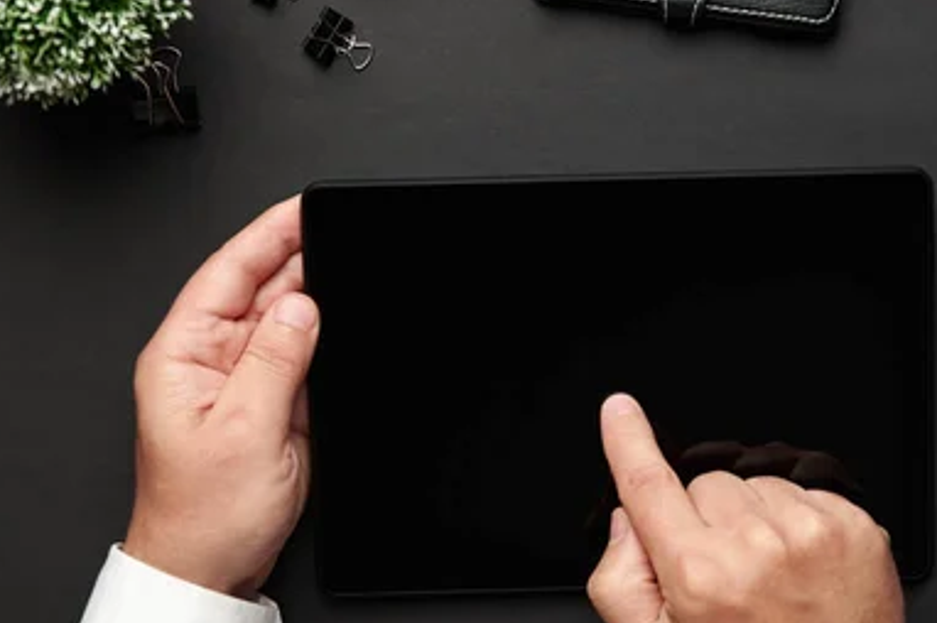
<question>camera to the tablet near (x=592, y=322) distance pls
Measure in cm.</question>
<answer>74.9</answer>
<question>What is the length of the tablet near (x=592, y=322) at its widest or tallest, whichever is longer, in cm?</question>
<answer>24.6</answer>
